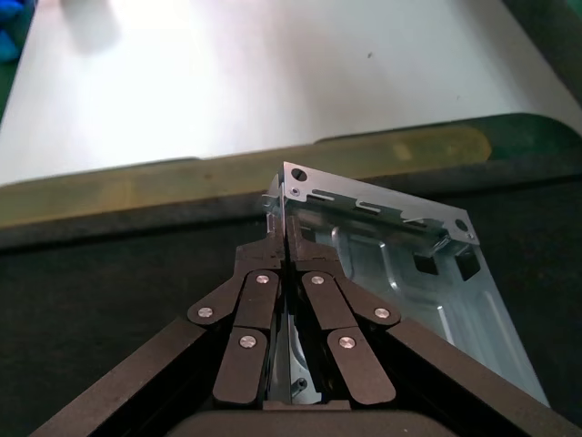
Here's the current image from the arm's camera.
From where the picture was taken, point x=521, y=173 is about 31 cm away.
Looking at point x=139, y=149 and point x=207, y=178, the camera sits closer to point x=207, y=178.
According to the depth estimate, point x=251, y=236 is 27 cm from the camera.
